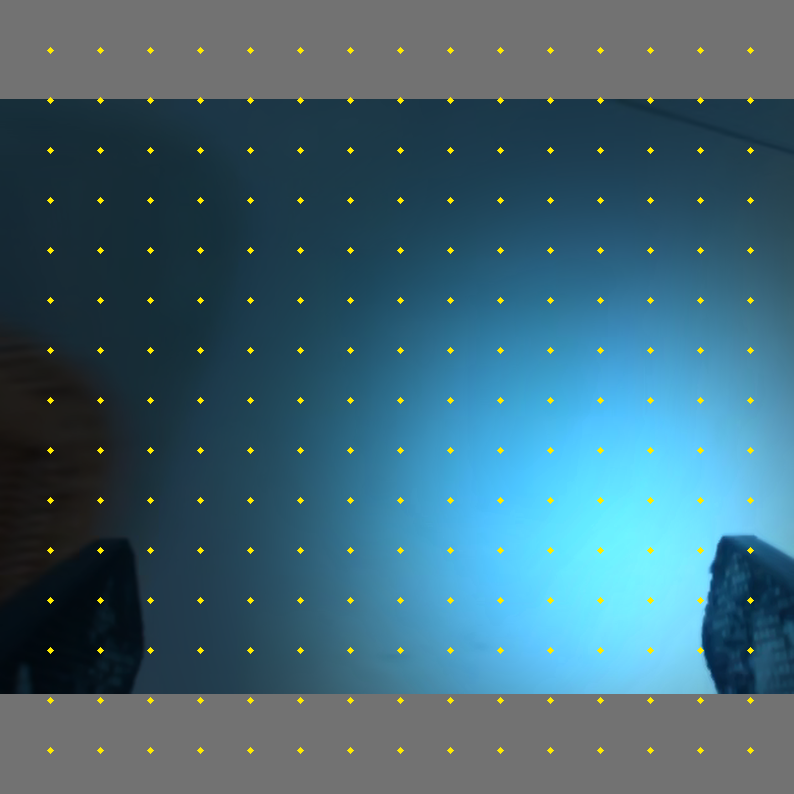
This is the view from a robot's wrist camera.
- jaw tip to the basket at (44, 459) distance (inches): 9
